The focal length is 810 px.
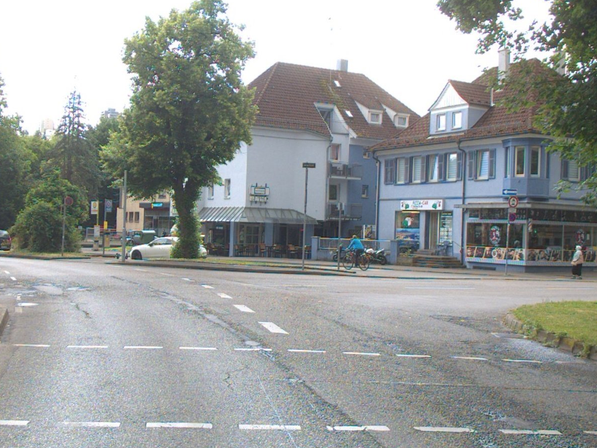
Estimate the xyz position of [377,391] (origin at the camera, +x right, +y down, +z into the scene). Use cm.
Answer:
(76, 154, 790)

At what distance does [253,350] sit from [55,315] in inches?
196

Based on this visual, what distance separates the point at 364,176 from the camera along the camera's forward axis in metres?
61.9

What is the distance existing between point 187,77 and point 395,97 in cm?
3676

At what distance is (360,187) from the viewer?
61716 mm

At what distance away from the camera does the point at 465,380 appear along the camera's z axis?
8871 mm

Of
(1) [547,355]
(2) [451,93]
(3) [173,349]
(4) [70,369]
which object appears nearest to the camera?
(4) [70,369]

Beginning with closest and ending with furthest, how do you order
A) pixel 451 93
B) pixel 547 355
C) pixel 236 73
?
pixel 547 355, pixel 236 73, pixel 451 93

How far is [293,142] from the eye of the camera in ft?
191

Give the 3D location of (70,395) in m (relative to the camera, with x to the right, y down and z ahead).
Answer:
(-2.04, 1.46, 7.10)

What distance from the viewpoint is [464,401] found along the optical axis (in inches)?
304

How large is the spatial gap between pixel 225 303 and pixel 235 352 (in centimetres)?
708

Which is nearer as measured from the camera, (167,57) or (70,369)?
(70,369)

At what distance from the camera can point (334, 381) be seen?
324 inches

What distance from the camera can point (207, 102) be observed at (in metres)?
36.8

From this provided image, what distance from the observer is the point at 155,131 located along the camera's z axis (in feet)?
125

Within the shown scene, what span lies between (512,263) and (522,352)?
34.7 m

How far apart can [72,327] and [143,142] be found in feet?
77.6

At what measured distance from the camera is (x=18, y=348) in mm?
9788

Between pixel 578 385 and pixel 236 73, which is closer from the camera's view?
pixel 578 385

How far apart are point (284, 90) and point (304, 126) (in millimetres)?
4510

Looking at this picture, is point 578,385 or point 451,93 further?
point 451,93

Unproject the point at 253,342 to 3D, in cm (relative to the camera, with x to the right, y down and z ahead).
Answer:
(-62, 154, 1105)
